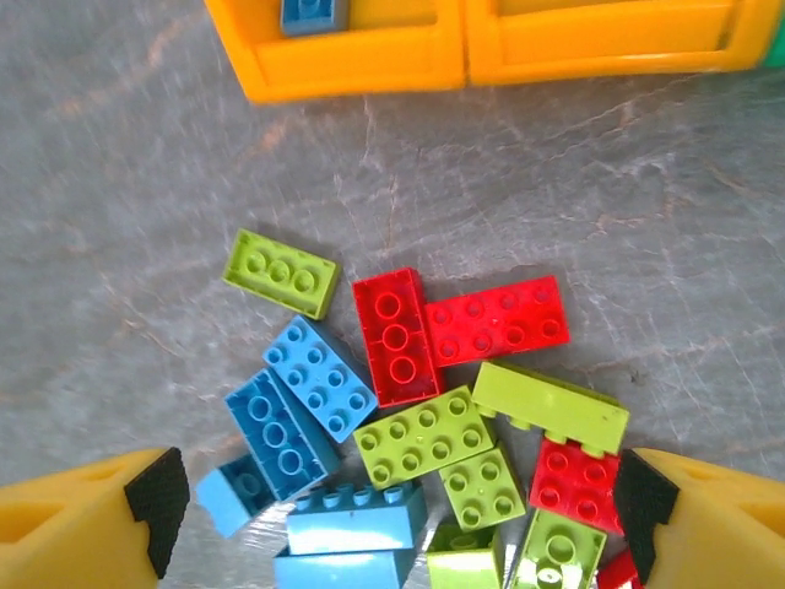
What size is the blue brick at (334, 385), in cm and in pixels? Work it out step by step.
True size: about 6.2 cm
Opposite edges: (285, 330), (363, 419)
Size in the image = sqrt((363 - 285)^2 + (419 - 330)^2) = 118 px
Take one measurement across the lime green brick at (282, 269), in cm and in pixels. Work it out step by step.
True size: about 3.2 cm
Opposite edges: (272, 299), (291, 247)
Size in the image = sqrt((291 - 272)^2 + (299 - 247)^2) = 55 px
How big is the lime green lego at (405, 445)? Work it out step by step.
True size: about 6.2 cm
Opposite edges: (365, 462), (480, 416)
Size in the image = sqrt((480 - 365)^2 + (462 - 416)^2) = 124 px
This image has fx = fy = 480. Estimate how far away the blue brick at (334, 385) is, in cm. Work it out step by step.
Depth = focal length * true size / size in the image = 480 * 6.2 / 118 = 25.2 cm
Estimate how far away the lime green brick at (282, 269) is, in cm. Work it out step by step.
Depth = focal length * true size / size in the image = 480 * 3.2 / 55 = 27.9 cm
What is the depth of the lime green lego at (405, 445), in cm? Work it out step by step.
Depth = focal length * true size / size in the image = 480 * 6.2 / 124 = 24.0 cm
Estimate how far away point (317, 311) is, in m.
0.263
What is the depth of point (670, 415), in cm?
22.1
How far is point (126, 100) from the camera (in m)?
0.321
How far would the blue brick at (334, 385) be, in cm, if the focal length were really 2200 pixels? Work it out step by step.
Depth = focal length * true size / size in the image = 2200 * 6.2 / 118 = 115.6 cm
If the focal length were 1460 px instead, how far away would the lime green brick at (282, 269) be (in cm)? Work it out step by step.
Depth = focal length * true size / size in the image = 1460 * 3.2 / 55 = 84.9 cm
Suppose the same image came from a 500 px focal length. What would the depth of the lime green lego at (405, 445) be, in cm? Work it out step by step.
Depth = focal length * true size / size in the image = 500 * 6.2 / 124 = 25.0 cm
